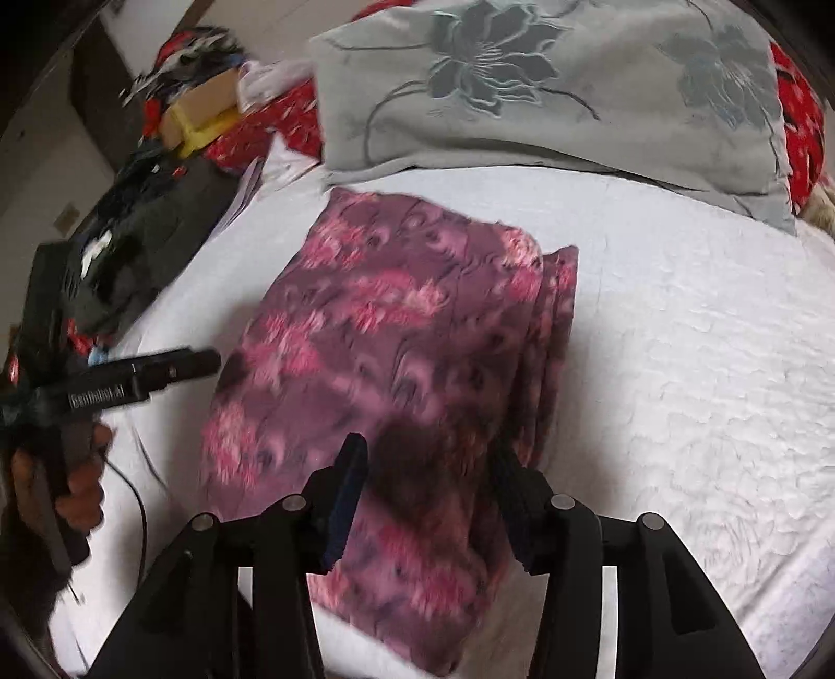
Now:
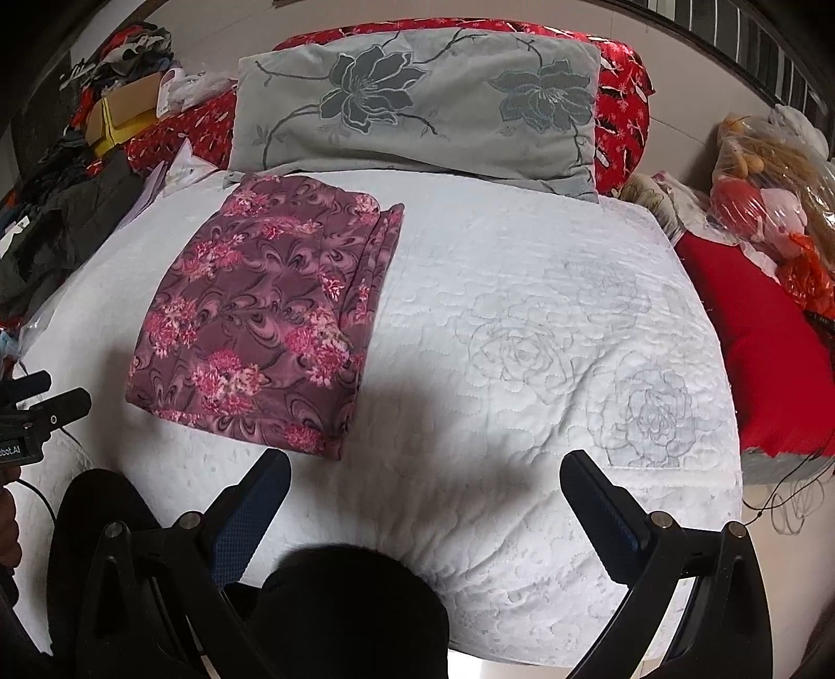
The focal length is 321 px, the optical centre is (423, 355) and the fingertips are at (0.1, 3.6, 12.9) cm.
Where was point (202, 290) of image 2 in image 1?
[264, 412]
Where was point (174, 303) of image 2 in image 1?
[232, 415]
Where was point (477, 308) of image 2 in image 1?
[681, 471]
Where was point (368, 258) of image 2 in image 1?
[530, 384]
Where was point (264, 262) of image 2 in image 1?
[355, 384]
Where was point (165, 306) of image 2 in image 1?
[223, 414]
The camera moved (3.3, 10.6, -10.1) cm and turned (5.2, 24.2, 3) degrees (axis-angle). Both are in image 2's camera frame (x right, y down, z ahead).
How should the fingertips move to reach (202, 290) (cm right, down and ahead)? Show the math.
Same point in image 1: (264, 412)
Lens distortion: too large to triangulate
Estimated depth: about 21.3 cm
Right of the camera: about -18.1 cm
Down from the camera: about -5.3 cm
Offset = (right, down, depth) - fingertips = (-18.1, -5.3, 21.3) - (0.1, 3.6, 12.9) = (-18.2, -8.9, 8.4) cm
Would the fingertips close on that exact spot? no
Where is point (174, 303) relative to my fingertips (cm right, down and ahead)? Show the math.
Same point in image 1: (232, 415)
Lens distortion: too large to triangulate
Estimated depth: about 20.9 cm
Right of the camera: about -21.2 cm
Down from the camera: about -4.4 cm
Offset = (right, down, depth) - fingertips = (-21.2, -4.4, 20.9) - (0.1, 3.6, 12.9) = (-21.3, -8.0, 8.0) cm
Would the fingertips close on that exact spot? no
